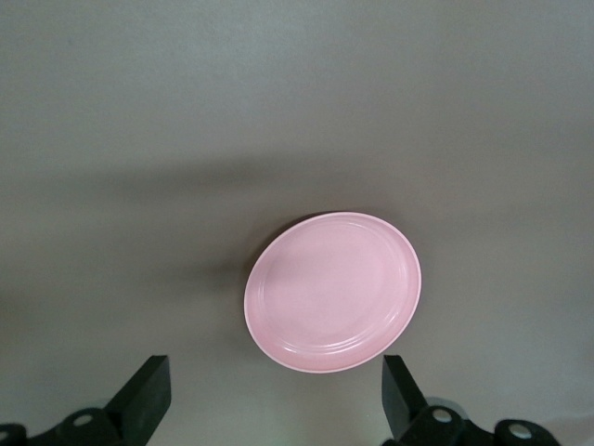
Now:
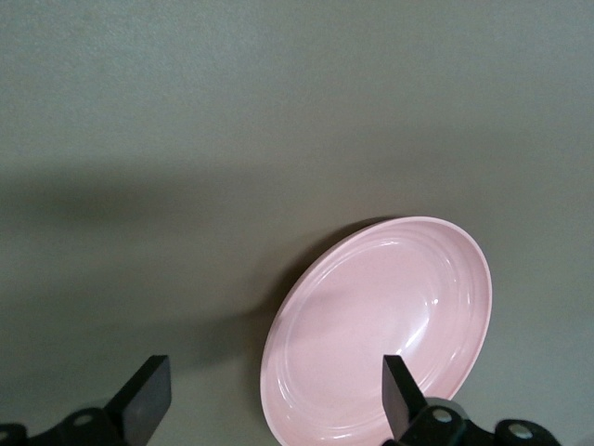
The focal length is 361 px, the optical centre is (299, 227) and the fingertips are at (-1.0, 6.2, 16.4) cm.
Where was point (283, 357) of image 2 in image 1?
[261, 293]
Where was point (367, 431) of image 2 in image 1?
[327, 356]
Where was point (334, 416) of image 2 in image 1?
[303, 341]
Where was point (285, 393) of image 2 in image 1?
[264, 318]
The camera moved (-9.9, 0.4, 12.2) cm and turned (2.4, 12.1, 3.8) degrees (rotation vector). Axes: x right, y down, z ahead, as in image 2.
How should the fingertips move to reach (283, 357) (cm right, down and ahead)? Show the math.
Same point in image 1: (261, 293)
Lens distortion: small
Without the rotation = (261, 293) rotated by (-2.4, -12.1, -3.8) degrees = (186, 317)
Parallax in x = 186 - 283 = -97 px
Pixels from centre = 186 - 299 = -113 px
Depth = (focal length · move right - pixels from centre · move ahead) / parallax = (361 · (-9.9) - (-113) · 12.2) / (-97) = (-3573.9 - (-1378.6)) / (-97) = -2195.3 / (-97) = 22.6 cm
Right of the camera = (x - centre x) · depth / focal length = (283 - 299) · 22.6 / 361 = -1.0 cm
Down from the camera = (y - centre y) · depth / focal length = (357 - 227) · 22.6 / 361 = 8.1 cm
Offset = (right, down, depth) - fingertips = (-1.0, 8.1, 22.6) - (-1.0, 6.2, 16.4) = (0.0, 1.9, 6.2) cm
Between the fingers? no
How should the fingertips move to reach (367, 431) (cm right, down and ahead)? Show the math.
Same point in image 1: (327, 356)
Lens distortion: small
Without the rotation = (327, 356) rotated by (-2.4, -12.1, -3.8) degrees = (260, 374)
Parallax in x = 260 - 367 = -107 px
Pixels from centre = 260 - 299 = -39 px
Depth = (focal length · move right - pixels from centre · move ahead) / parallax = (361 · (-9.9) - (-39) · 12.2) / (-107) = (-3573.9 - (-475.8)) / (-107) = -3098.1 / (-107) = 29.0 cm
Right of the camera ≈ 5.4 cm
Down from the camera ≈ 16.6 cm
Offset = (right, down, depth) - fingertips = (5.4, 16.6, 29.0) - (-1.0, 6.2, 16.4) = (6.4, 10.4, 12.6) cm
Between the fingers? no
